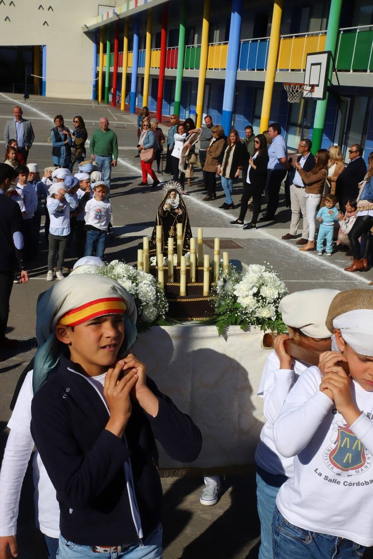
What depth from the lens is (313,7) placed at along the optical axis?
22766 mm

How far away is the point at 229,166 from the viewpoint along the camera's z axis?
1424 centimetres

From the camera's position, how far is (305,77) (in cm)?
1641

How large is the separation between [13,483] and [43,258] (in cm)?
807

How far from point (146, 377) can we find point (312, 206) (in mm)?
9781

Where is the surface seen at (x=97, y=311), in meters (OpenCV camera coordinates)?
(-0.34, 0.12, 2.21)

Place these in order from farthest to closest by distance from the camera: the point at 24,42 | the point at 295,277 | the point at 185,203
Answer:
1. the point at 24,42
2. the point at 185,203
3. the point at 295,277

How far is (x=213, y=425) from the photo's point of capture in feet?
14.1

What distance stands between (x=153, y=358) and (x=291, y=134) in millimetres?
22577

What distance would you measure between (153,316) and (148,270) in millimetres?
922

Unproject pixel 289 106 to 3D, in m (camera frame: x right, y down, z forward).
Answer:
(4.45, -7.47, 25.23)

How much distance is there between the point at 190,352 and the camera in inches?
167

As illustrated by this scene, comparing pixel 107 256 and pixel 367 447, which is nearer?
pixel 367 447

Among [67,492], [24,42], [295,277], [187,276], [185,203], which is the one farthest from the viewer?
[24,42]

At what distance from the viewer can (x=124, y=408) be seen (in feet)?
6.79

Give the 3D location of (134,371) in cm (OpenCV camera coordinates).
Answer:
(-19, 34, 215)

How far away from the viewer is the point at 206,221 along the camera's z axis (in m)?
13.6

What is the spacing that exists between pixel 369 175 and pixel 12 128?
9181 mm

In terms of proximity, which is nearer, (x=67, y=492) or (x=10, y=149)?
(x=67, y=492)

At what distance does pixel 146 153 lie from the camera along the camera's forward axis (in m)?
16.4

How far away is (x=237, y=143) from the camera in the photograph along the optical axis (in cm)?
1402

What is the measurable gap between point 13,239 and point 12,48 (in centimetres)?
6780

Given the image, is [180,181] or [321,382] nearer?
[321,382]
